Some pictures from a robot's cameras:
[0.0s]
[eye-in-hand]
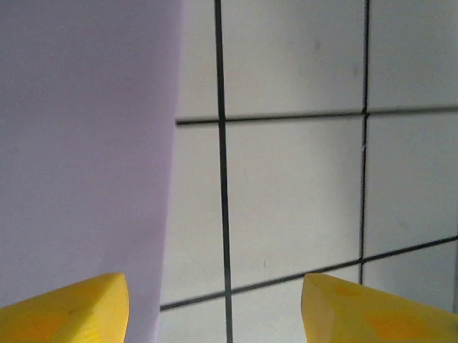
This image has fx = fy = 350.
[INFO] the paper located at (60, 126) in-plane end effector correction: left 7.0 cm, up 1.6 cm
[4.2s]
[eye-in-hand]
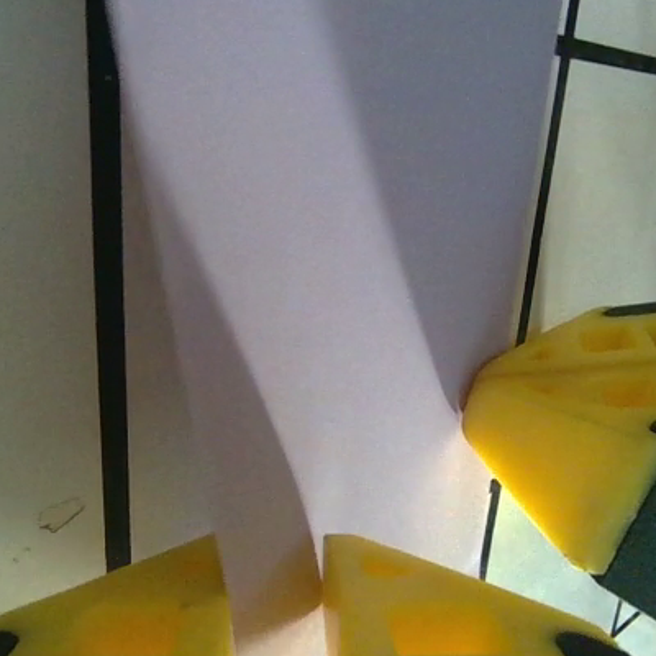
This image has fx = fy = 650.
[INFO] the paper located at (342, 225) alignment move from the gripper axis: right 1.0 cm, up 4.0 cm
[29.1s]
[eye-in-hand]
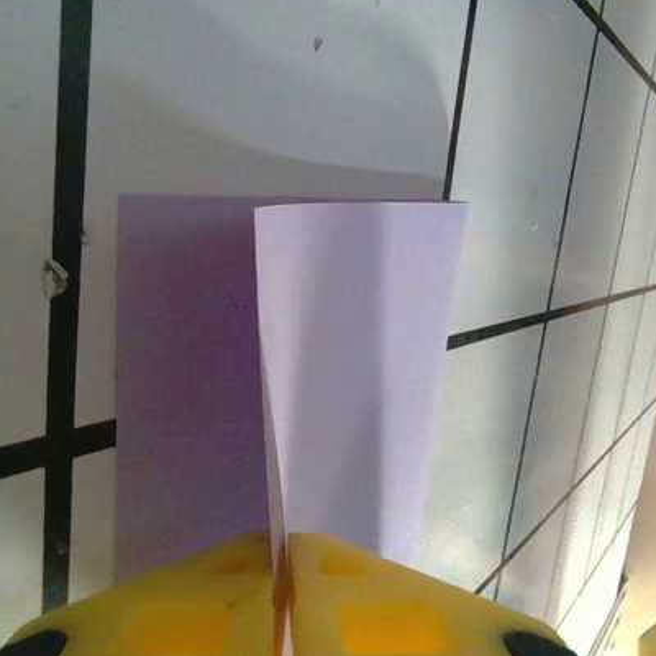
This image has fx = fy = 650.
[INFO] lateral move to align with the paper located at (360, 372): right 1.6 cm
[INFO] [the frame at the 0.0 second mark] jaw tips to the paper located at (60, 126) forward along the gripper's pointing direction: 8.3 cm
